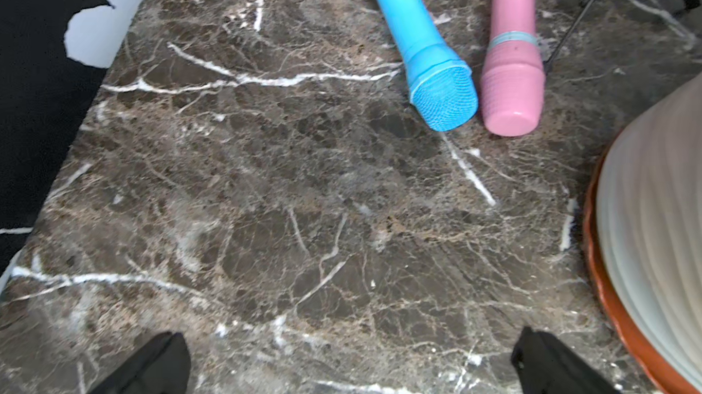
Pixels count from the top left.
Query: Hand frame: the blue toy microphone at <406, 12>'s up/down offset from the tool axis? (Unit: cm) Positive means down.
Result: -5.5
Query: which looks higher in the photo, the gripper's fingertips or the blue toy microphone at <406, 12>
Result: The blue toy microphone at <406, 12>.
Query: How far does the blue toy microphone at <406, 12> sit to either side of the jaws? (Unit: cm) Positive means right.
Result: 4.5
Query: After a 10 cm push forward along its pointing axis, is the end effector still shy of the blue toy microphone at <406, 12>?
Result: Yes.
